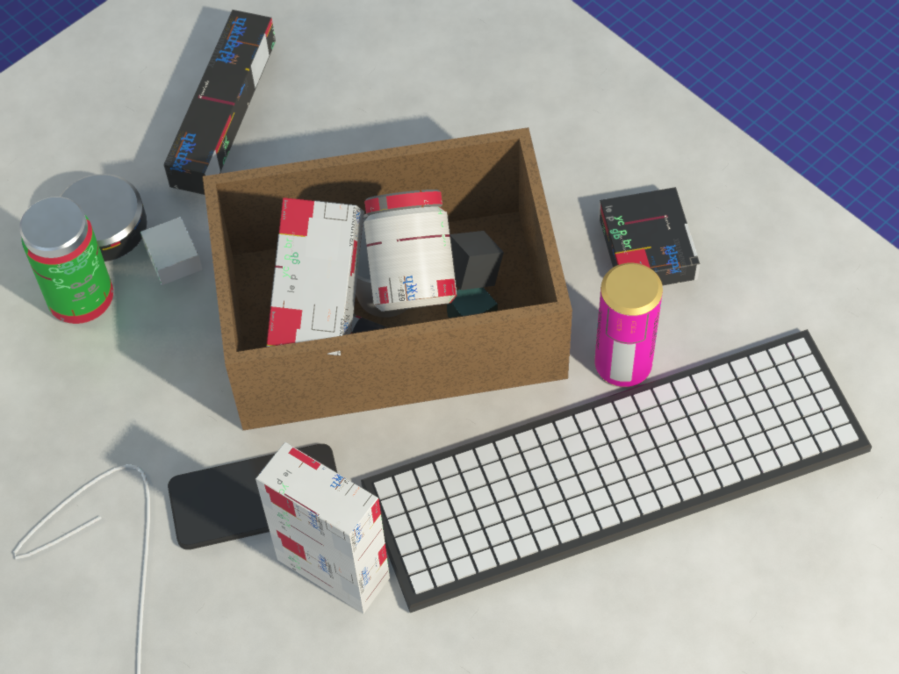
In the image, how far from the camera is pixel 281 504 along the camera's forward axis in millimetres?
1440

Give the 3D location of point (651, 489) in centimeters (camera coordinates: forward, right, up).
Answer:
(157.6, 17.7, -13.3)

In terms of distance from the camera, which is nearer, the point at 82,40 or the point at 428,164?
the point at 428,164

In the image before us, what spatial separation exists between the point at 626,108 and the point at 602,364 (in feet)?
1.036

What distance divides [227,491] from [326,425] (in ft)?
0.359

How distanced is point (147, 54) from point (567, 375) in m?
0.573

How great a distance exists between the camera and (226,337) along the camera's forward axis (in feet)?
5.064

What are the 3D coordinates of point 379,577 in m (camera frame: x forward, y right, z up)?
(1.527, -0.059, -0.204)

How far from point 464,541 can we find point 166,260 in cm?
40.1

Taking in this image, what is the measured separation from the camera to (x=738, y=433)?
5.245 ft

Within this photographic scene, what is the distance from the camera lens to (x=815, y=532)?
5.139 feet

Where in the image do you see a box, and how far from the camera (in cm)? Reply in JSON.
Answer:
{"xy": [324, 527], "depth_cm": 142.1}

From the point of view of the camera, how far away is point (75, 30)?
1.880 m

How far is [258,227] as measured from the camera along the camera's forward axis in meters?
1.696

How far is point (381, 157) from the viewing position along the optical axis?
1637 millimetres

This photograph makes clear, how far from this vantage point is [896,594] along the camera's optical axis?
153.5 cm

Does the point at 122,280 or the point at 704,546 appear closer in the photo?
the point at 704,546

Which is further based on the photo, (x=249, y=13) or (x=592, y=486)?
(x=249, y=13)
